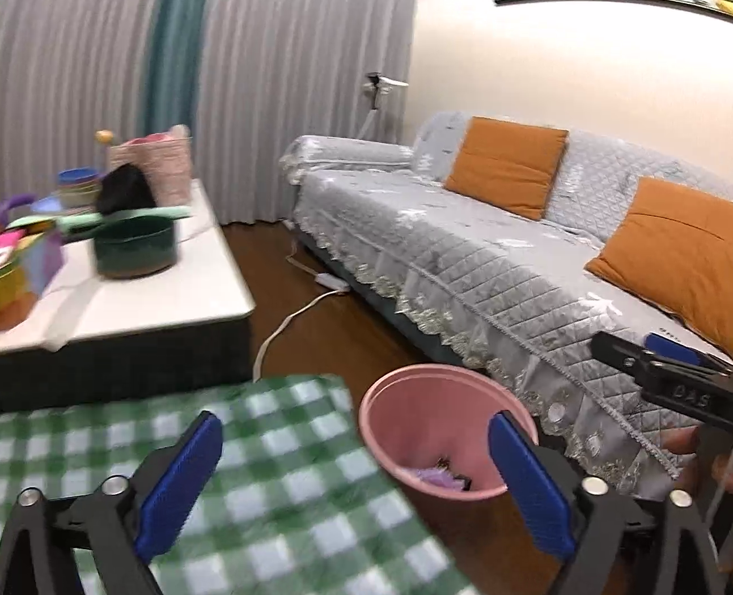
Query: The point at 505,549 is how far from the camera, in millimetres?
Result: 496 mm.
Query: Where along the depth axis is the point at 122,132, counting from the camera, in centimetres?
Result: 147.1 cm.
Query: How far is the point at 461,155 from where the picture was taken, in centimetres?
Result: 145.0 cm.
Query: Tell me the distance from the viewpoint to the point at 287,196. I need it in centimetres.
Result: 220.3 cm.
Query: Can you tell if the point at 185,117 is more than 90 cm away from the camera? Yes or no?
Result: Yes.
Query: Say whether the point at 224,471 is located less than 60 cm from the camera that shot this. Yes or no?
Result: Yes.
